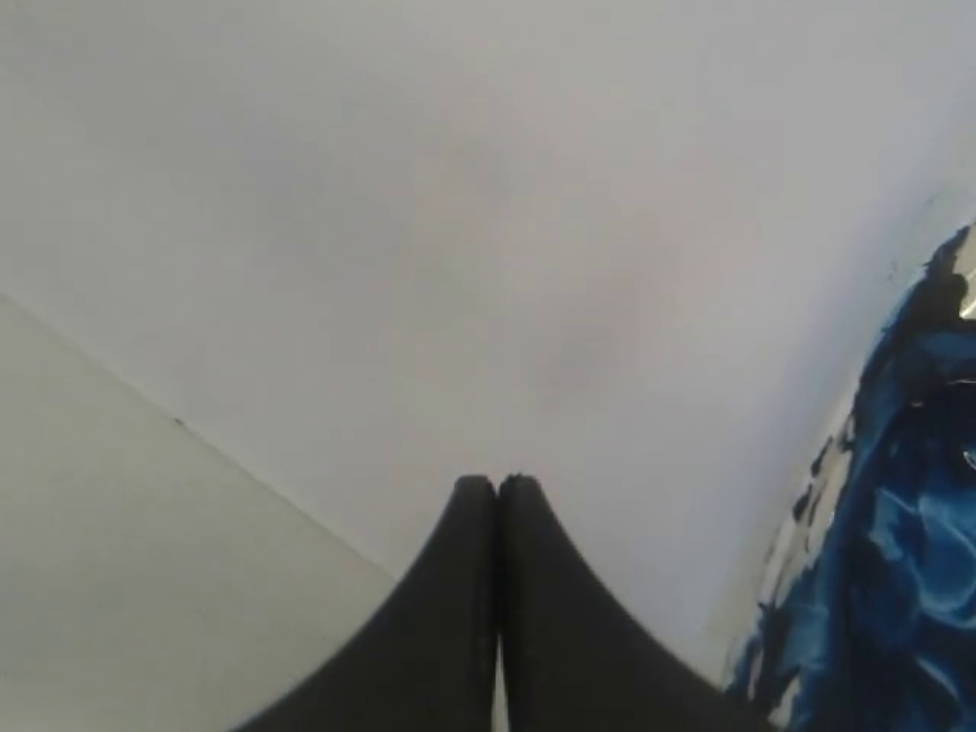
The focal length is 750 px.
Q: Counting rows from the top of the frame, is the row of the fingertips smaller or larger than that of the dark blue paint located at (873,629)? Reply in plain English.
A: The row number is smaller for the fingertips.
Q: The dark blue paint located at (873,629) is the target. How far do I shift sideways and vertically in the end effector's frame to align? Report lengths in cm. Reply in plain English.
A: The in-plane displacement from the gripper axis to the dark blue paint located at (873,629) amounts to 8.6cm to the right and 5.1cm down.
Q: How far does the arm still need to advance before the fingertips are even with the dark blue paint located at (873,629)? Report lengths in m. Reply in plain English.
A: The gripper's remaining advance to be level with the dark blue paint located at (873,629) is 0.036m.
